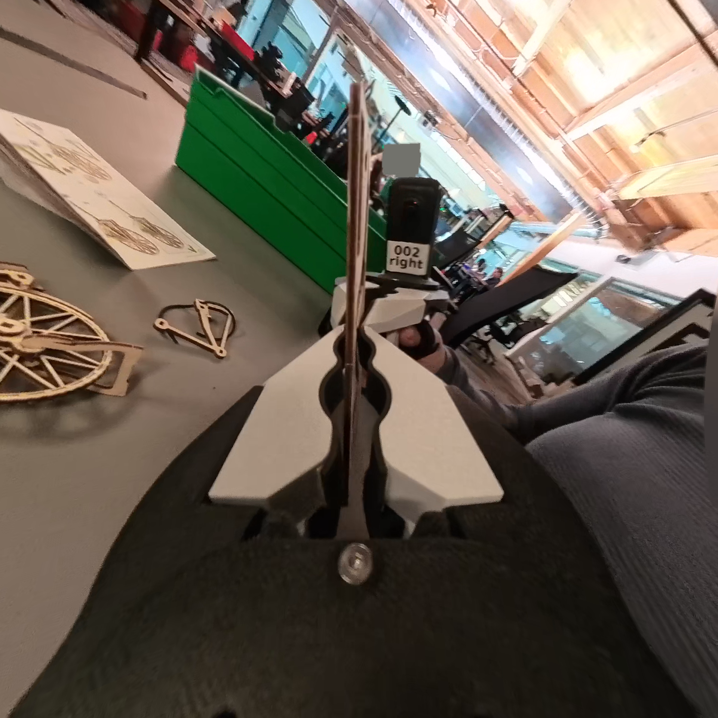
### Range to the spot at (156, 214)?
26.6cm

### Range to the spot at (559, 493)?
6.5cm

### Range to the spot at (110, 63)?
45.8cm

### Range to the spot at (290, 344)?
27.0cm

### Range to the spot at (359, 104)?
8.3cm

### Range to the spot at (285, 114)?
387.9cm

